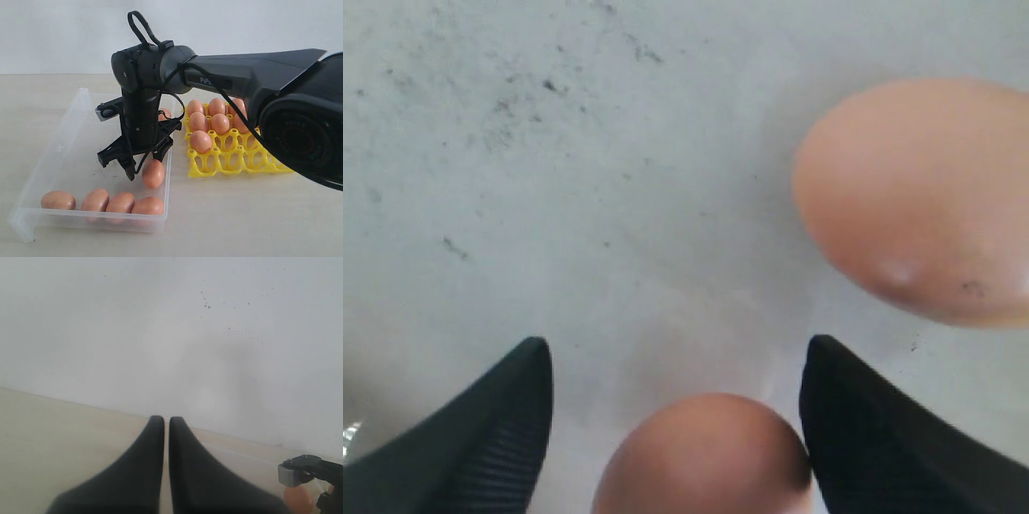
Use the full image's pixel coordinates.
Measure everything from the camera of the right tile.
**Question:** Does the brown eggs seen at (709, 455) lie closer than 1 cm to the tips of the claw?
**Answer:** no

